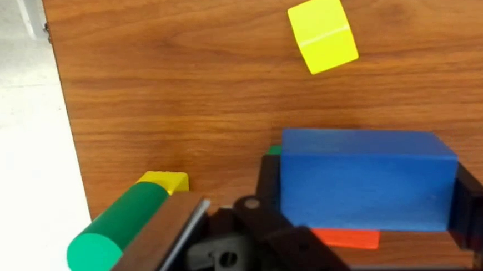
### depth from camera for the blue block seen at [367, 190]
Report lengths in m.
Looks like 0.144 m.

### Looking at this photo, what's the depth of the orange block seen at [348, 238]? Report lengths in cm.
22.4 cm.

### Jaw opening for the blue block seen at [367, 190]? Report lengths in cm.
Probably around 3.8 cm.

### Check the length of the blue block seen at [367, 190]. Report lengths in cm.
Estimated 6.2 cm.

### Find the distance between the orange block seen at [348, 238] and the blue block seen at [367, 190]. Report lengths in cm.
Somewhere around 8.8 cm.

